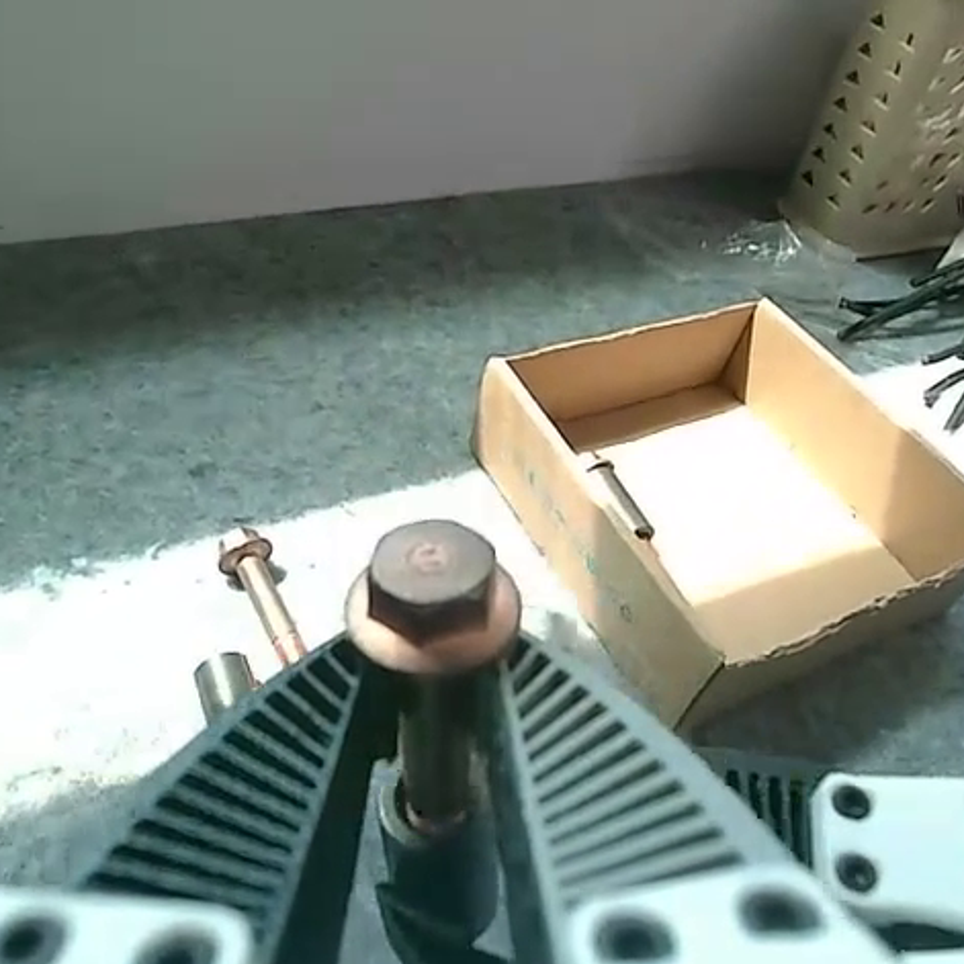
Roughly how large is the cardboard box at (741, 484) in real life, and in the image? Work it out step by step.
True span ≈ 15.7 cm
Edges: (636, 328), (851, 647)
Span in pixels = sqrt((851 - 636)^2 + (647 - 328)^2) = 385 px
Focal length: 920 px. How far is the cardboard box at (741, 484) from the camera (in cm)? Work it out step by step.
Depth = focal length * true span / span in pixels = 920 * 15.7 / 385 = 37.5 cm
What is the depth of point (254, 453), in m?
0.378
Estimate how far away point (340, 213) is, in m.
0.513
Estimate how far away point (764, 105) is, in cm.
60.2
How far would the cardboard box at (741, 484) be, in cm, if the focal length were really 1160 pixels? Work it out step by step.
Depth = focal length * true span / span in pixels = 1160 * 15.7 / 385 = 47.3 cm
